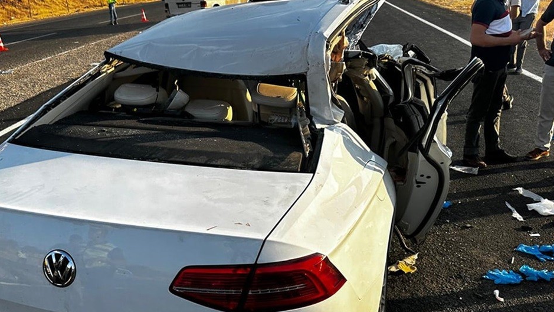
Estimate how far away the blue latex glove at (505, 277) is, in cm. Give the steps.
Edges: (482, 276), (523, 280)
Actual size ≈ 25.4 cm
Size in pixels = sqrt((523 - 482)^2 + (280 - 276)^2) = 41 px
Focal length ≈ 480 px
Distance = focal length * actual size / size in pixels = 480 * 25.4 / 41 = 297.4 cm
